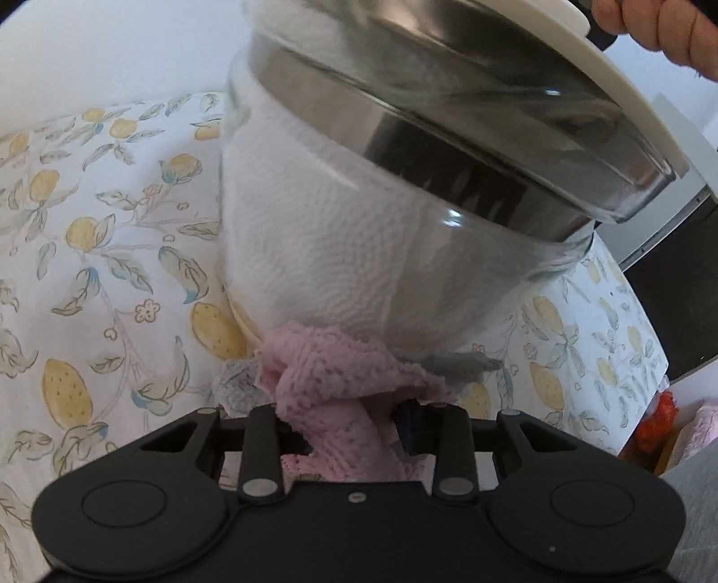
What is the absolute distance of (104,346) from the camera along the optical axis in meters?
0.139

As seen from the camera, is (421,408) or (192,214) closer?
(421,408)

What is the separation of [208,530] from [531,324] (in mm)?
278

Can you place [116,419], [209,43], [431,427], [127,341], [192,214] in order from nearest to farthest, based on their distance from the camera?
1. [431,427]
2. [116,419]
3. [127,341]
4. [192,214]
5. [209,43]

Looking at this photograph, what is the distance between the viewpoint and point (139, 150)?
0.213 m

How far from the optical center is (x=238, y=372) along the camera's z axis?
0.523 feet

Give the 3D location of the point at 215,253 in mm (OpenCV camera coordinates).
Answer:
(-87, -33, 190)

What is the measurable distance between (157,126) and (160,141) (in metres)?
0.030

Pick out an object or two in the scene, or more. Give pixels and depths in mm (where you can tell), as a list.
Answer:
- pink knitted cloth (340,372): 98 mm
- lemon-print tablecloth (90,268): 153 mm
- glass container (340,233)

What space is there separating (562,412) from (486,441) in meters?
0.184

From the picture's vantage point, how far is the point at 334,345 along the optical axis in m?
0.102

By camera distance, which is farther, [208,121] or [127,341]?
[208,121]

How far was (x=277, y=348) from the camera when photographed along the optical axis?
112mm

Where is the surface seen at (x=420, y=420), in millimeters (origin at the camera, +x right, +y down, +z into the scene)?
(19, 35, 101)

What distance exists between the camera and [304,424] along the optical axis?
0.096m

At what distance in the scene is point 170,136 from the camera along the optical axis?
9.12 inches

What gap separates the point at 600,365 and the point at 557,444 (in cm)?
27.3

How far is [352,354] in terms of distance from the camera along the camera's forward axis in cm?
10.1
